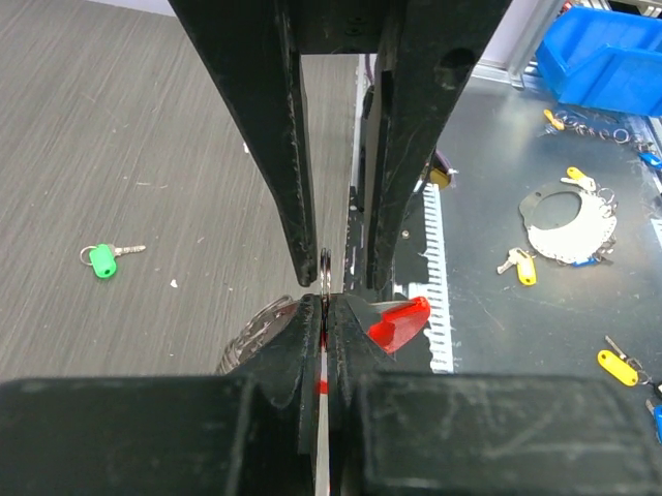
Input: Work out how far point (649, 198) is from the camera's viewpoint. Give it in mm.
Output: 706 mm.
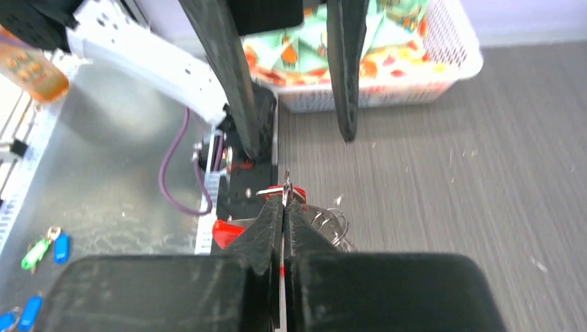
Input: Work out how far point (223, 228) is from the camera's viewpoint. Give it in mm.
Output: 179 mm.
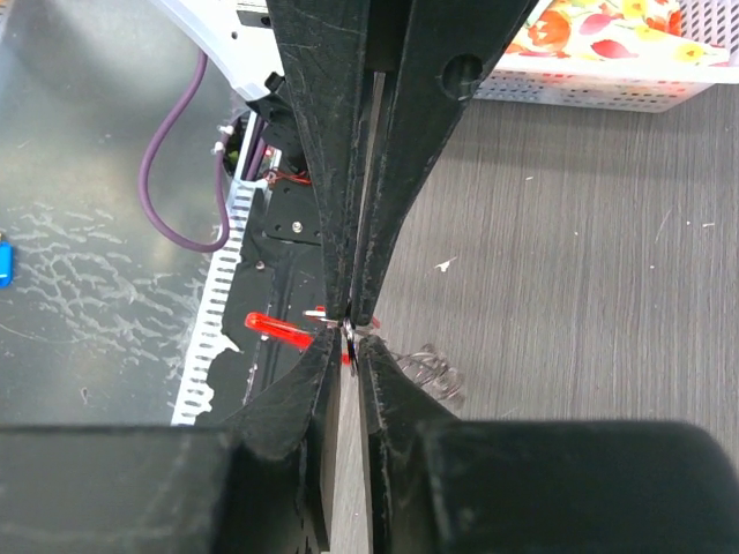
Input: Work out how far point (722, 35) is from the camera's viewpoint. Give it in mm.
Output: 441 mm.
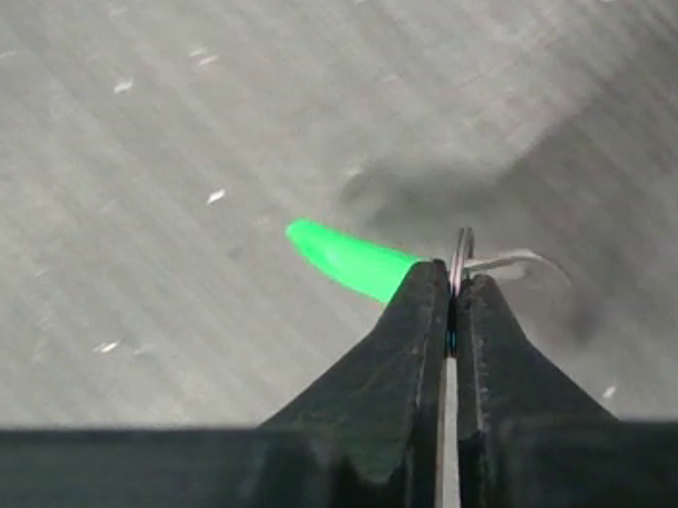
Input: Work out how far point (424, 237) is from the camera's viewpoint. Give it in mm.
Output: 192 mm.
